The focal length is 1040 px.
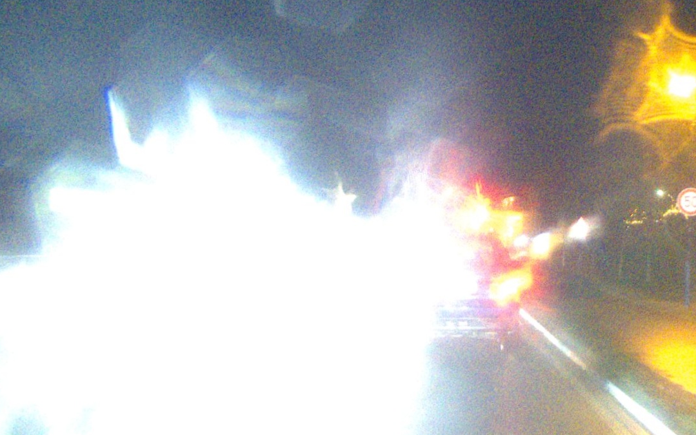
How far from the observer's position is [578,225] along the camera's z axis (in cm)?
6297

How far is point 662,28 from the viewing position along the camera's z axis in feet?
75.4

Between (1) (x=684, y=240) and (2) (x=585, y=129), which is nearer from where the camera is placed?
(1) (x=684, y=240)

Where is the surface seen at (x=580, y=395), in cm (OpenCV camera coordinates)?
(244, 178, 1070)

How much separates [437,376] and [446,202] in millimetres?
2668

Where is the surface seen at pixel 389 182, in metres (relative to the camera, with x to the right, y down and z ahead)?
(0.55, -0.43, 13.63)

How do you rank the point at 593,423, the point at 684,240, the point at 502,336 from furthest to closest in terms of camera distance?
the point at 684,240 → the point at 502,336 → the point at 593,423

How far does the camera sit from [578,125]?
2476 inches

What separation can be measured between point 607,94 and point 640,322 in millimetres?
5069

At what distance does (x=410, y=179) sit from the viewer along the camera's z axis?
13.7m

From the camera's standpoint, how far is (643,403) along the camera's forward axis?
9248mm

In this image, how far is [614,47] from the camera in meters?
23.2

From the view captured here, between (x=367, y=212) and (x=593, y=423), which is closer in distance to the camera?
(x=593, y=423)

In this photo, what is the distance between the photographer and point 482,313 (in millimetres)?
13632

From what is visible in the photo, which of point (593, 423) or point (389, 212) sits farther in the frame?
point (389, 212)

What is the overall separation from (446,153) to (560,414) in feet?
16.9

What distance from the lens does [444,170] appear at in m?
13.7

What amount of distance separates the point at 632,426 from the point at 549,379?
2963 mm

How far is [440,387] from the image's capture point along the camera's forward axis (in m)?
11.2

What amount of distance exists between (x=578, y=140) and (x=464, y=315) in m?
51.1

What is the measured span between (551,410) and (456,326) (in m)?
4.02

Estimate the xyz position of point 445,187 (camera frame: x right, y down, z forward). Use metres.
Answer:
(1.30, -0.39, 13.81)

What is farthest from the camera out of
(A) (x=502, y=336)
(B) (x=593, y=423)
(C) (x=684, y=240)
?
(C) (x=684, y=240)
